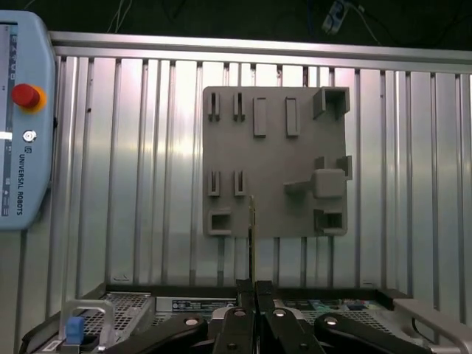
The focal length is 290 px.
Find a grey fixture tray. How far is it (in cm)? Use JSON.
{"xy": [274, 141], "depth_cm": 42.1}
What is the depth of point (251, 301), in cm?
13.2
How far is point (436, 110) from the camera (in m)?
0.442
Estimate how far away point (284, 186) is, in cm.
41.8
